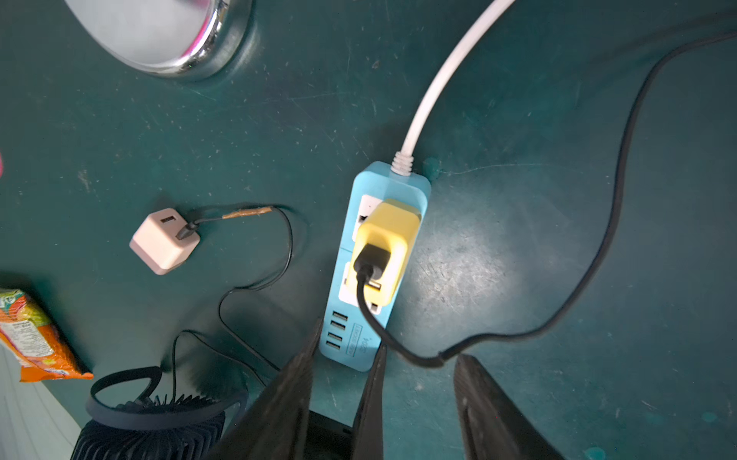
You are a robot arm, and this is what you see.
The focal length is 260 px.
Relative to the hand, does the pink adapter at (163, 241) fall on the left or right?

It's left for the pink adapter at (163, 241).

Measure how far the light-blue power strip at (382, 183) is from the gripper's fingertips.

It's 95 mm.

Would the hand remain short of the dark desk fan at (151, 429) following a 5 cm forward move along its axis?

Yes

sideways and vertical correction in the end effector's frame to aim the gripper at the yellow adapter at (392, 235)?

It's 9 mm to the right and 26 mm up in the gripper's frame.

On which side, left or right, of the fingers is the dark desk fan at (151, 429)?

Left, judging by the image.

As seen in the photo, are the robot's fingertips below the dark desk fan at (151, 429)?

No.

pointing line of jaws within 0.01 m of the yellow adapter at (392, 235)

No

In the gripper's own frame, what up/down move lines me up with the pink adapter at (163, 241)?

The gripper's vertical error to the pink adapter at (163, 241), expressed in its own frame, is 28 mm down.

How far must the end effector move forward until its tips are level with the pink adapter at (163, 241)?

The pink adapter at (163, 241) is 138 mm ahead.

